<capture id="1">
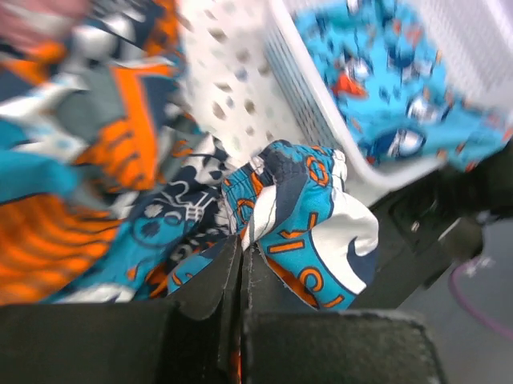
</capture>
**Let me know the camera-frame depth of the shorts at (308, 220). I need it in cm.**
13.4 cm.

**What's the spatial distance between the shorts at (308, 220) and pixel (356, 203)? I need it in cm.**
2.9 cm.

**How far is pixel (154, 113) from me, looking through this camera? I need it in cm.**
19.0 cm.

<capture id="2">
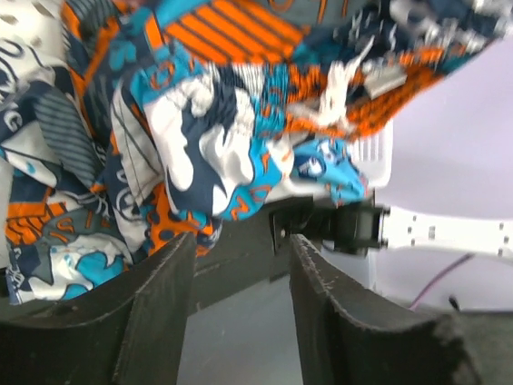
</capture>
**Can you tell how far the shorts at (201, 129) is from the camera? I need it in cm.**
19.7 cm.

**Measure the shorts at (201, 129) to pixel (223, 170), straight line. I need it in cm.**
2.6 cm.

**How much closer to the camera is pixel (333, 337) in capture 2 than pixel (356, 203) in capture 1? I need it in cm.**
7.7 cm.

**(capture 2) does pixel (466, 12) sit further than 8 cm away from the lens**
Yes.

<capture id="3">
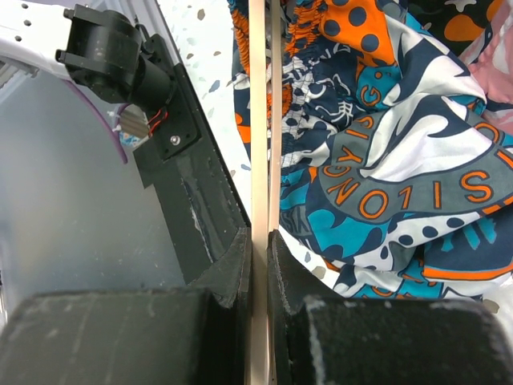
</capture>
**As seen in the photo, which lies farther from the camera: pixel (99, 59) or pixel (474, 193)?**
Pixel (99, 59).

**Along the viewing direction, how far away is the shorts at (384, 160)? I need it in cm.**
21.1 cm.

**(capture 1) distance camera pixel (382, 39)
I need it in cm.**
40.7 cm.

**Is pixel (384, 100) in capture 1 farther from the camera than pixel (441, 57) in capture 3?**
Yes.

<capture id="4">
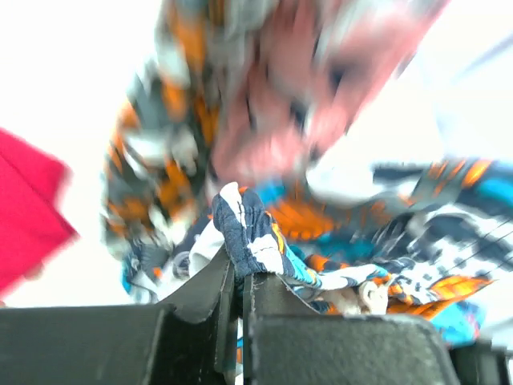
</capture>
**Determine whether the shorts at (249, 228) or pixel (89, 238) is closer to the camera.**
The shorts at (249, 228).

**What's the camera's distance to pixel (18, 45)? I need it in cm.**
44.9 cm.

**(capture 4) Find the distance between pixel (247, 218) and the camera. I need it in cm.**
12.0 cm.

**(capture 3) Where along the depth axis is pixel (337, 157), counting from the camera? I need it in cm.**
25.3 cm.

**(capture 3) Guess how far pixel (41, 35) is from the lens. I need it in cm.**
31.5 cm.

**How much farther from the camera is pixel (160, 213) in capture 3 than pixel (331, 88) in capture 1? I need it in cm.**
10.0 cm.

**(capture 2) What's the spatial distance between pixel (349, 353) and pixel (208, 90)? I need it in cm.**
16.6 cm.

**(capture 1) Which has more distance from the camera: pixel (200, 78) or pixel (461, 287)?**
Pixel (461, 287).

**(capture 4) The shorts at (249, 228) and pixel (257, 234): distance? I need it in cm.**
0.4 cm.

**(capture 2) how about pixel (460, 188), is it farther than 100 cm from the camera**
No.

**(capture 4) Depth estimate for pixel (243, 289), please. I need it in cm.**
9.0 cm.

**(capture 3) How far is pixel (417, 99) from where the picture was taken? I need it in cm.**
22.4 cm.

